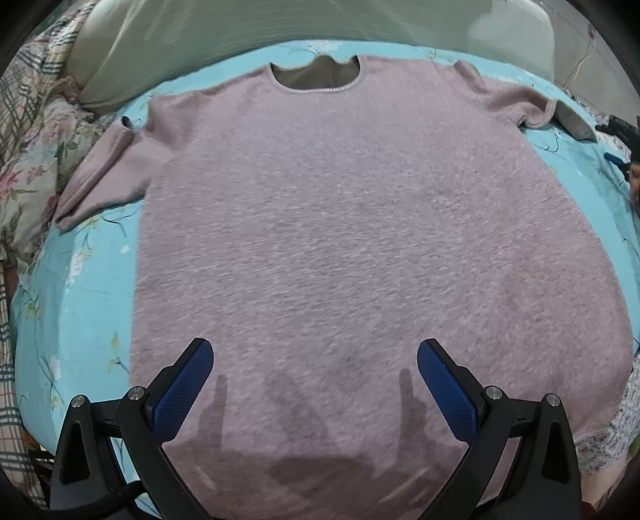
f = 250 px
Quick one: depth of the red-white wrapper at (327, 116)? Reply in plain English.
I can't see the red-white wrapper here.

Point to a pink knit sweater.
(352, 239)

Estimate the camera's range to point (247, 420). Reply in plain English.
Along the camera's viewing axis, point (247, 420) is 124 mm out.

